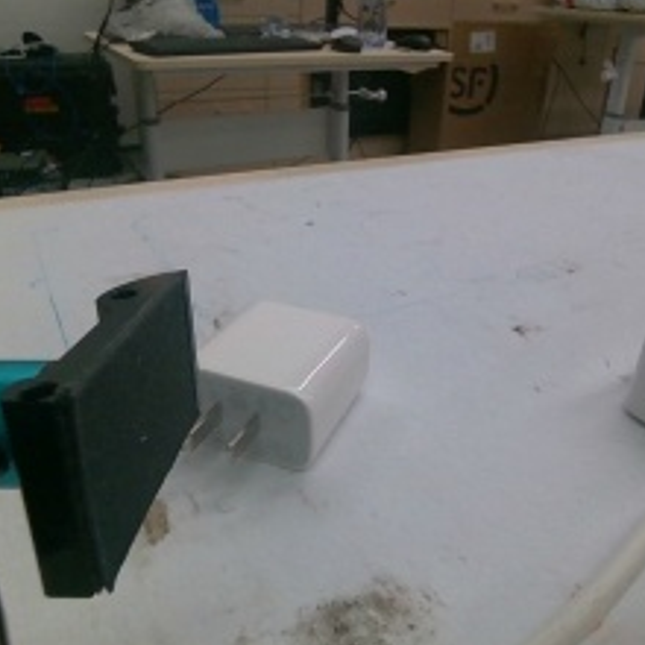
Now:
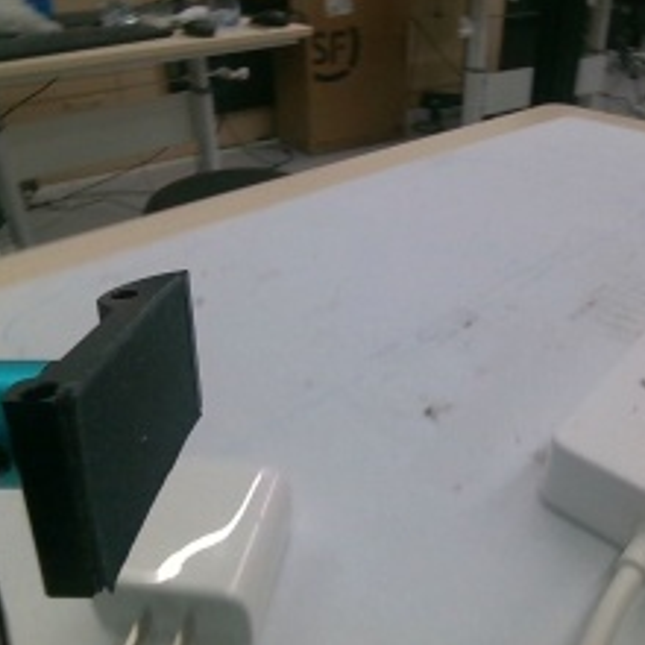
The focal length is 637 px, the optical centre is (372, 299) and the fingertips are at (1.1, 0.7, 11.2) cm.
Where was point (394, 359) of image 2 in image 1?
[490, 286]
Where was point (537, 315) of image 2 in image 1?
out of view
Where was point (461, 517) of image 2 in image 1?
[538, 411]
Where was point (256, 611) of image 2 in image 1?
[319, 425]
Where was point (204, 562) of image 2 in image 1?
[279, 364]
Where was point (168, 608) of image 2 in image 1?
[238, 406]
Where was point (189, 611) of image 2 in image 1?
[255, 411]
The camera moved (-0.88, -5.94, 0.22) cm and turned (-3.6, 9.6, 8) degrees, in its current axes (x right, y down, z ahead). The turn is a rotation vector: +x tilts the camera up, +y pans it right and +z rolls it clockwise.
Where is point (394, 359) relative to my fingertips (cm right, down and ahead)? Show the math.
Same point in image 1: (490, 286)
Lens distortion: small
Without the rotation = (490, 286) rotated by (3.6, -9.6, -8) degrees = (377, 238)
Disparity in y = 238 - 359 = -121 px
Pixels from centre = 238 - 299 = -61 px
Depth = (focal length * move down - pixels from centre * move ahead) / disparity = (637 * (-5.94) - (-61) * 0.22) / (-121) = (-3783.78 - (-13.42)) / (-121) = -3770.36 / (-121) = 31.2 cm
Right of the camera = (x - centre x) * depth / focal length = (394 - 372) * 31.2 / 637 = 1.1 cm
Down from the camera = (y - centre y) * depth / focal length = (359 - 299) * 31.2 / 637 = 2.9 cm
From the fingertips = (right, down, depth) - fingertips = (1.1, 2.9, 31.2) - (1.1, 0.7, 11.2) = (0.0, 2.2, 20.0) cm
Is that point where the fingertips would close? no
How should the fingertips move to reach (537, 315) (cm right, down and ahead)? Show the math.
Same point in image 1: out of view, so can't triangulate
Estimated depth ~ 35.3 cm
Right of the camera = (x - centre x) * depth / focal length = (537 - 372) * 35.3 / 637 = 9.1 cm
Down from the camera = (y - centre y) * depth / focal length = (315 - 299) * 35.3 / 637 = 0.9 cm
From the fingertips = (right, down, depth) - fingertips = (9.1, 0.9, 35.3) - (1.1, 0.7, 11.2) = (8.0, 0.2, 24.1) cm
Is that point where the fingertips would close? no
